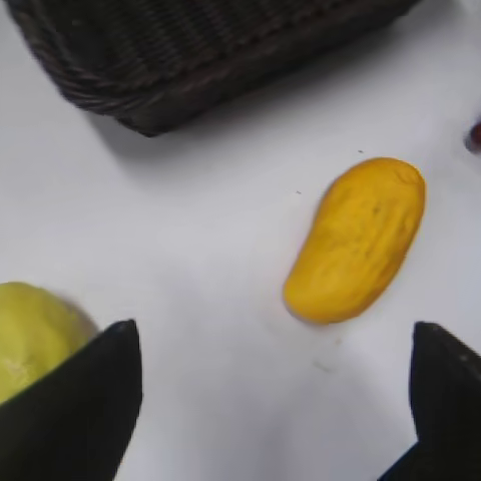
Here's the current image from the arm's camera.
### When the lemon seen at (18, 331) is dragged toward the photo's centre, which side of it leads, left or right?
right

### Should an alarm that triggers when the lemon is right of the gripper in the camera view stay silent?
yes

